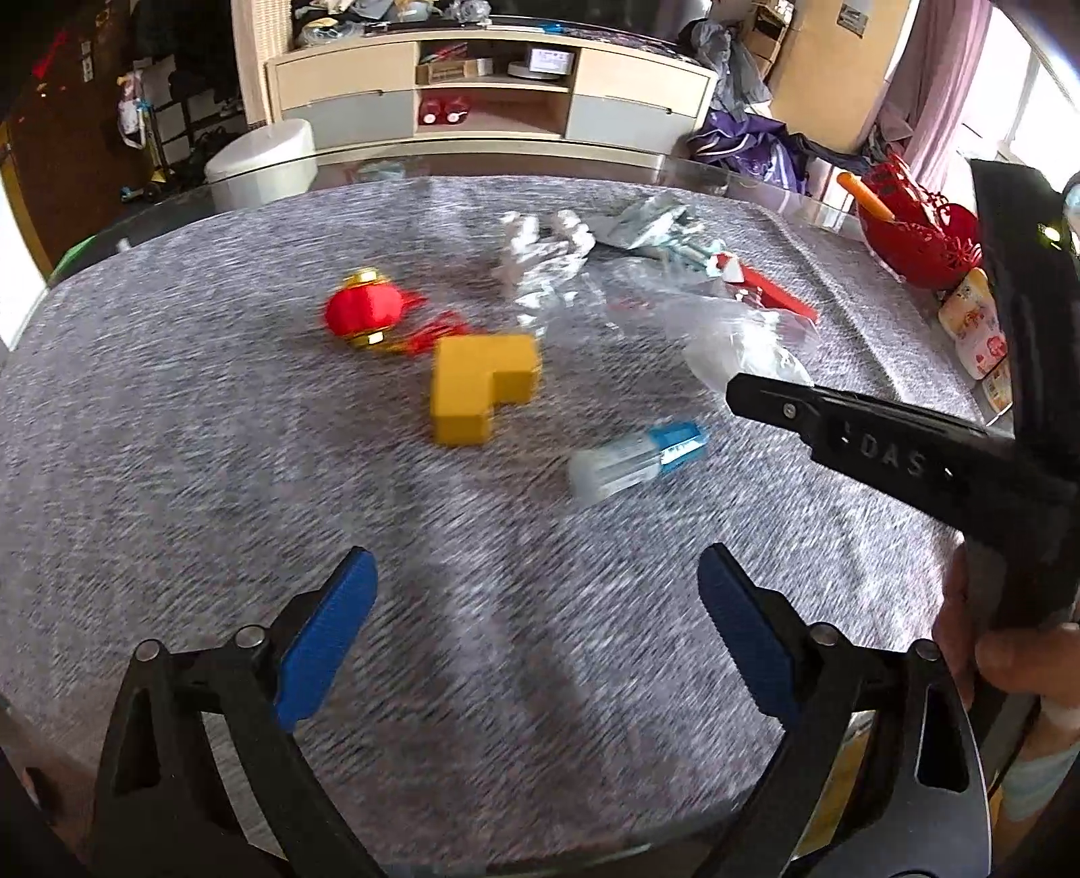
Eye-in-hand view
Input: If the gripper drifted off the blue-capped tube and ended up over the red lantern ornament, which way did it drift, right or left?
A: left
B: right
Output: A
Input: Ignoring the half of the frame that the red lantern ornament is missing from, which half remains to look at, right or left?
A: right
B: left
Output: B
